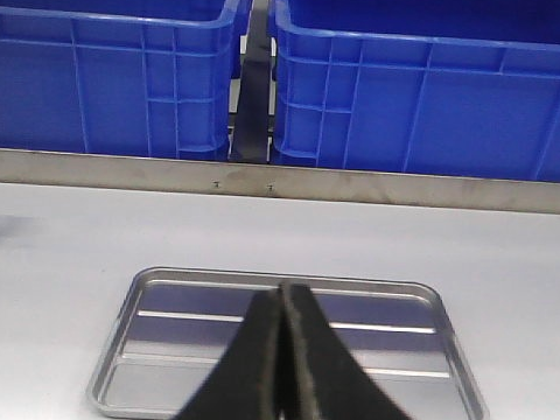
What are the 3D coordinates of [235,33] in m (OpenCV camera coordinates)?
(-0.045, -0.178, 0.568)

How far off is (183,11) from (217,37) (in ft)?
1.027

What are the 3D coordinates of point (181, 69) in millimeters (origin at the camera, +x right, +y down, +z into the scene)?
(-94, -134, 539)

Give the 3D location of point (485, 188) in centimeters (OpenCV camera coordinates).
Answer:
(21.4, -2.3, 60.3)

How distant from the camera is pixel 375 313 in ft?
1.446

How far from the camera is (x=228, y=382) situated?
0.266 feet

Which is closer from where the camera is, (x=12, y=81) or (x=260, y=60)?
(x=12, y=81)

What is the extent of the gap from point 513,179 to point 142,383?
435 mm

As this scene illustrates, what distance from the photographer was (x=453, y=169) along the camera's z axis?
605 mm

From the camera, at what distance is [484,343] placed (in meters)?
0.423

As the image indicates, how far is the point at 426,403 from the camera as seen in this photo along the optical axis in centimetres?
36.7

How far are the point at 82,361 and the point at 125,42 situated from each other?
0.953 feet

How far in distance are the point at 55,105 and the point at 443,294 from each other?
1.323ft

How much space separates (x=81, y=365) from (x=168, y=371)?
0.185ft

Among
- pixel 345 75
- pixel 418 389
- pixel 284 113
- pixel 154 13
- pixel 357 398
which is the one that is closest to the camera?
pixel 357 398

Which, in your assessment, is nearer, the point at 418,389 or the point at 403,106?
the point at 418,389

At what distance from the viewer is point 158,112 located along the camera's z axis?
0.566 metres

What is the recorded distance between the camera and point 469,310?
1.495 feet

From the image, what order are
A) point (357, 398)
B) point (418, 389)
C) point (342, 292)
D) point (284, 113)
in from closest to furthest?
point (357, 398), point (418, 389), point (342, 292), point (284, 113)

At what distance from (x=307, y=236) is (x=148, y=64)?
8.67 inches

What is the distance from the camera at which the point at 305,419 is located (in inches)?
2.92

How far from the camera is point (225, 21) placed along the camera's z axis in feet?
1.716

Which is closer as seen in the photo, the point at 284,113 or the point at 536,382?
the point at 536,382
